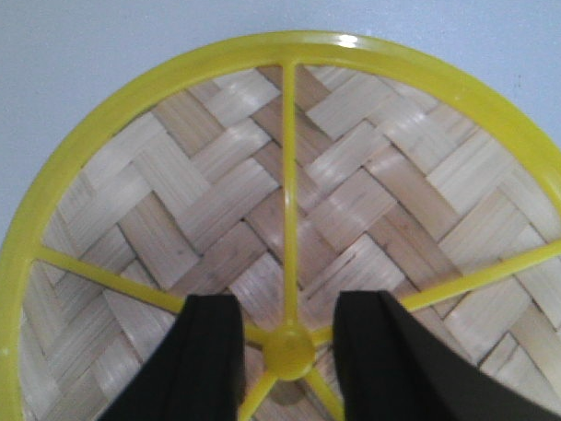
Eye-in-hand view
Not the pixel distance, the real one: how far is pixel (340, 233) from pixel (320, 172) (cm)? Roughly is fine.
2 centimeters
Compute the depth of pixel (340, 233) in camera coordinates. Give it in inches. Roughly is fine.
6 inches
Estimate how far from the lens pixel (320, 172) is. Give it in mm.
146 millimeters
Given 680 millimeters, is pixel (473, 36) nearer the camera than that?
Yes
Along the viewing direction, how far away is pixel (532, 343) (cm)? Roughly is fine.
14 centimeters
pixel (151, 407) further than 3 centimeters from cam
Yes
